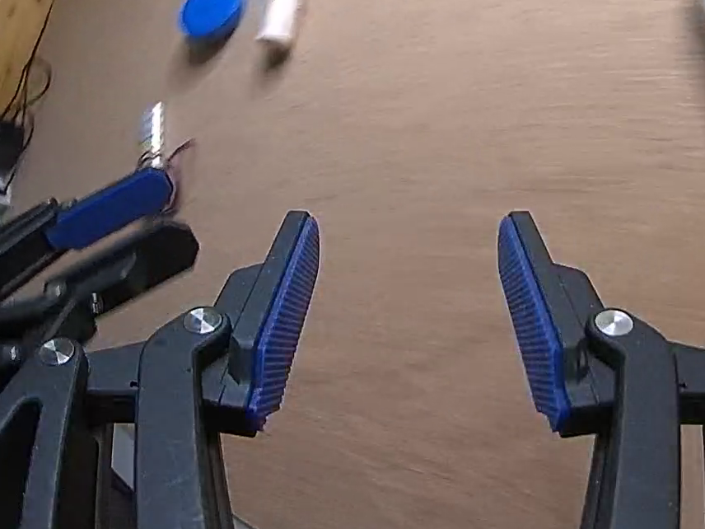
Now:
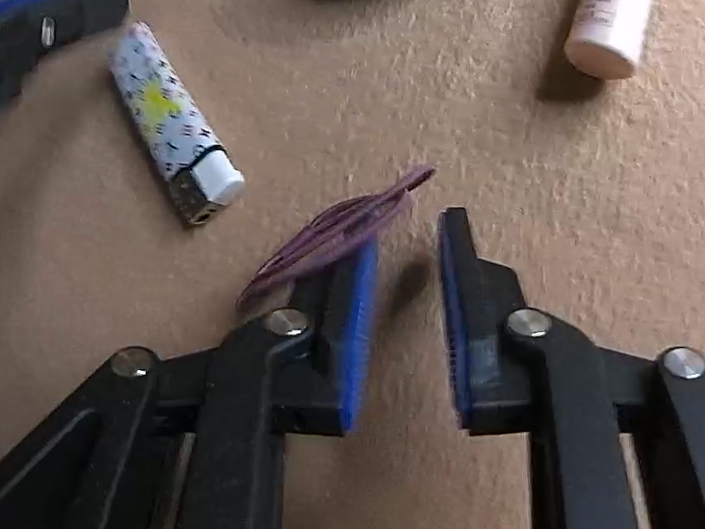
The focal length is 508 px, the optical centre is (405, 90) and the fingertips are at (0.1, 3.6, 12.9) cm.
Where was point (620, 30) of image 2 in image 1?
[278, 25]
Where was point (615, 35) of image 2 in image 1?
[268, 32]
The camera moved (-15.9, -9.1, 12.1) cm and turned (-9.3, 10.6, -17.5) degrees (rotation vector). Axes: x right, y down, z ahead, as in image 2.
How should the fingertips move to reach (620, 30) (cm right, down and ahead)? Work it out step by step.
Same point in image 1: (278, 25)
Lens distortion: large, but it has little effect on this depth
With the camera's turn undone = (278, 25) rotated by (9.3, -10.6, 17.5) degrees = (208, -122)
Parallax in x = 208 - 620 = -412 px
Pixels from centre = 208 - 405 = -197 px
Depth = (focal length * move right - pixels from centre * move ahead) / parallax = (508 * (-15.9) - (-197) * 12.1) / (-412) = (-8077.2 - (-2383.7)) / (-412) = -5693.5 / (-412) = 13.8 cm
Right of the camera ≈ 6.3 cm
Down from the camera ≈ -1.8 cm
From the fingertips = (right, down, depth) - fingertips = (6.3, -1.8, 13.8) - (0.1, 3.6, 12.9) = (6.2, -5.4, 0.9) cm
If I closed now, would that point be between the fingertips? no
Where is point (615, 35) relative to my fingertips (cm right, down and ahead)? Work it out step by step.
Same point in image 1: (268, 32)
Lens distortion: large, but it has little effect on this depth
With the camera's turn undone = (268, 32) rotated by (9.3, -10.6, 17.5) degrees = (195, -119)
Parallax in x = 195 - 615 = -420 px
Pixels from centre = 195 - 405 = -210 px
Depth = (focal length * move right - pixels from centre * move ahead) / parallax = (508 * (-15.9) - (-210) * 12.1) / (-420) = (-8077.2 - (-2541)) / (-420) = -5536.2 / (-420) = 13.2 cm
Right of the camera ≈ 5.8 cm
Down from the camera ≈ -1.5 cm
From the fingertips = (right, down, depth) - fingertips = (5.8, -1.5, 13.2) - (0.1, 3.6, 12.9) = (5.7, -5.1, 0.3) cm
If I closed now, would that point be between the fingertips? no
